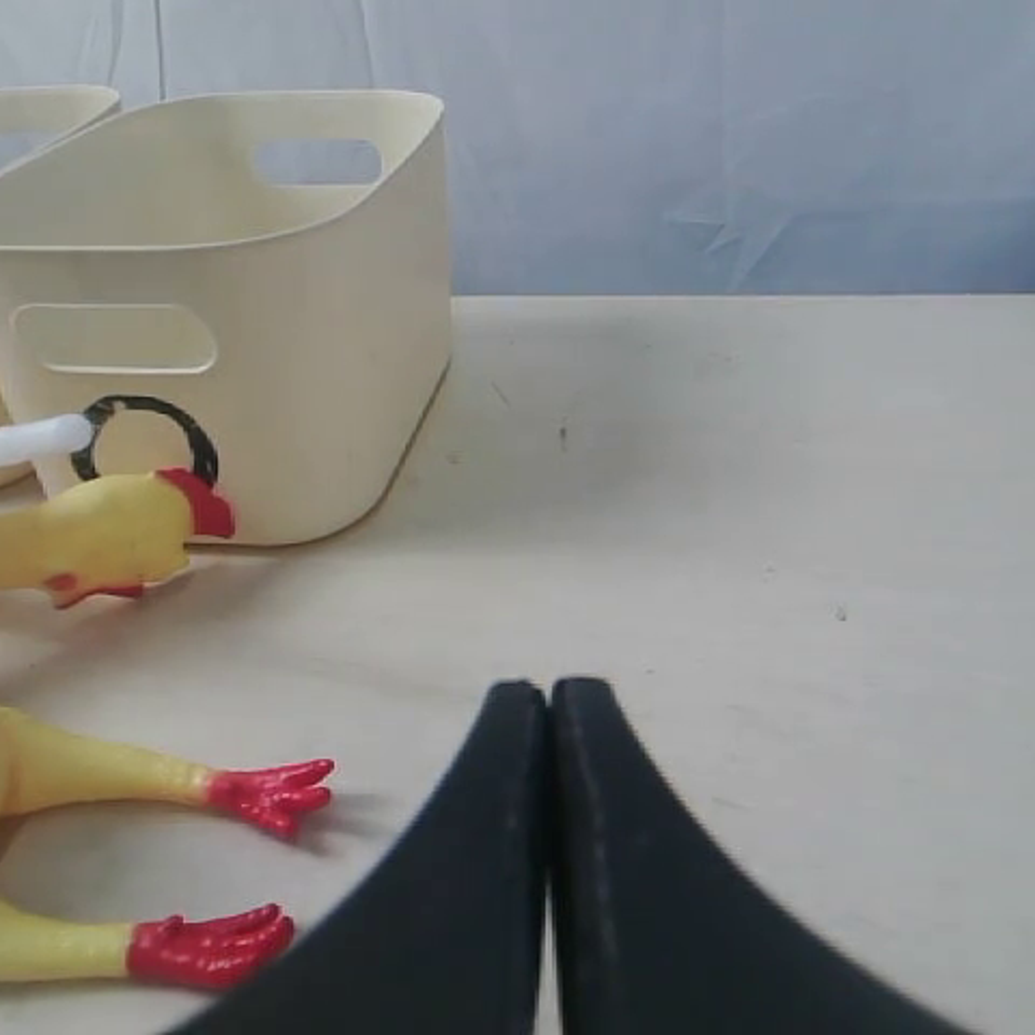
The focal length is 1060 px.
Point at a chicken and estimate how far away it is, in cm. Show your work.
Position in the image: (113, 533)
Endpoints: (39, 506), (55, 602)
Span in the image = sqrt((55 - 39)^2 + (602 - 506)^2) = 97 px
Physical span: about 3.9 cm
Depth = focal length * physical span / span in the image = 1060 * 3.9 / 97 = 42.6 cm
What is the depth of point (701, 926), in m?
0.07
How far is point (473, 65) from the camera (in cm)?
75.2
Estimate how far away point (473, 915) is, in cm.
7.2
